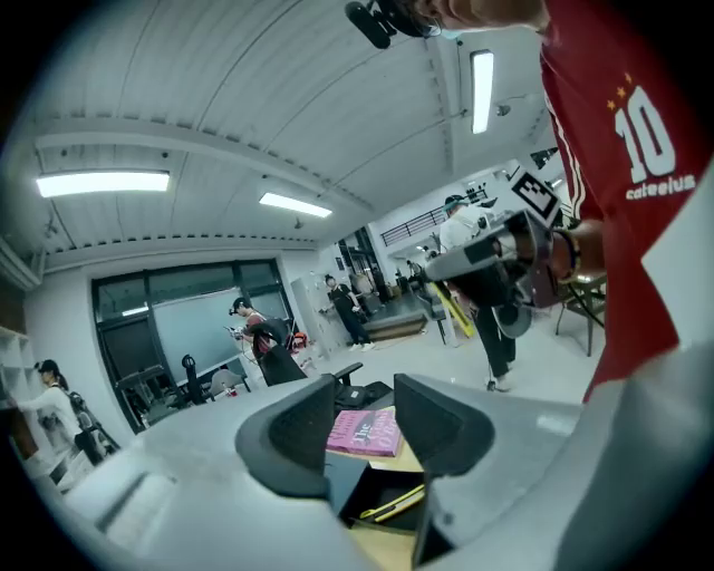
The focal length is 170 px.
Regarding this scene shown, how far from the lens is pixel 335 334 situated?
11.798ft

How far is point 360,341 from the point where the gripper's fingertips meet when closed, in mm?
3628

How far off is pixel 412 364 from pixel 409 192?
3.275m

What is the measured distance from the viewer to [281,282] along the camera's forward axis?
357.6 centimetres

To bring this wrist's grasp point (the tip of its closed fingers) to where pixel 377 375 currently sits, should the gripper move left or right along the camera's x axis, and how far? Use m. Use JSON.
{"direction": "right", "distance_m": 0.218}

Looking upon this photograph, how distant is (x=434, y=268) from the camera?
6.68 inches

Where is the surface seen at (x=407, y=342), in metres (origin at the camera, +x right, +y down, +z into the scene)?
(0.825, 0.948, 2.873)

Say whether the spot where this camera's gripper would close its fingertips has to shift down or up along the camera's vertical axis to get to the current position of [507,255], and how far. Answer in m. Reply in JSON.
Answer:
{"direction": "up", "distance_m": 0.089}

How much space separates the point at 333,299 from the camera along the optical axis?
3595 mm

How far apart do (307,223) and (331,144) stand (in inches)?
74.82

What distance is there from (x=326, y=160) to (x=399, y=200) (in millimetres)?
2030

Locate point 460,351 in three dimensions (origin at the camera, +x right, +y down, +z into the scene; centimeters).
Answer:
(127.5, 80.2, 192.5)

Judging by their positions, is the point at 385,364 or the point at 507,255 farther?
the point at 385,364

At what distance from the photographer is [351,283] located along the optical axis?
15.768ft

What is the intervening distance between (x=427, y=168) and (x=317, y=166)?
202.6cm

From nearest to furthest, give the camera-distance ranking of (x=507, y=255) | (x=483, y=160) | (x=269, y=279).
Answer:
1. (x=507, y=255)
2. (x=483, y=160)
3. (x=269, y=279)

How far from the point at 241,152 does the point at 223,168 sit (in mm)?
392

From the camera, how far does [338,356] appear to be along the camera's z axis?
3282 mm

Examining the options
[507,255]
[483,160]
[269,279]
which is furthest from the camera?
[269,279]

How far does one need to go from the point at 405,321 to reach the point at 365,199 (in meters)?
2.680

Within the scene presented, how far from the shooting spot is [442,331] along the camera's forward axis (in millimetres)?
2280

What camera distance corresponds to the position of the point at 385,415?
494 millimetres

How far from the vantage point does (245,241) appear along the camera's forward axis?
8.942 ft

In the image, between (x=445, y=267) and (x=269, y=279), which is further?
(x=269, y=279)

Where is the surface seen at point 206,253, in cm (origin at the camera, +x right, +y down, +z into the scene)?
(-253.7, -59.8, 216.1)

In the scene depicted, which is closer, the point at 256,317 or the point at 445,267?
the point at 445,267

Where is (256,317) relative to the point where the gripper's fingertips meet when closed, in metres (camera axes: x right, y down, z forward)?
(-1.229, 0.264, 1.642)
